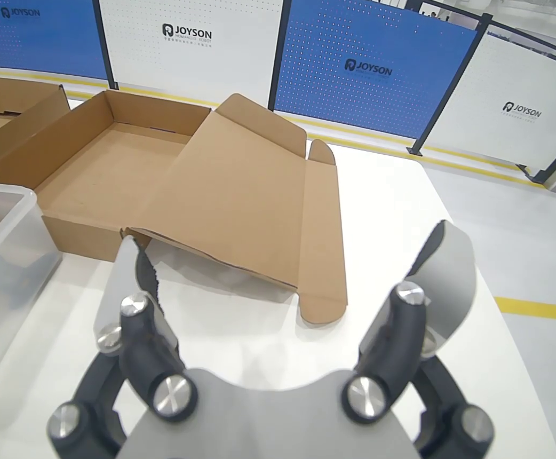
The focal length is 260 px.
In the comparison between the empty box at (x=109, y=167) and the point at (x=481, y=143), the closer to the camera is the empty box at (x=109, y=167).
Straight-line distance, the point at (x=538, y=224) to the empty box at (x=109, y=167): 2829 millimeters.
The point at (x=268, y=379) lies at a distance from the point at (x=266, y=262) of about 119 millimeters.
From where the picture was taken, the point at (x=501, y=35) is about 1803 millimeters away.
Taking the point at (x=268, y=379) as the reference, the point at (x=266, y=262) is farther away by 48 millimeters.
The estimated depth of the point at (x=538, y=224) from the camera is 1953 millimeters.
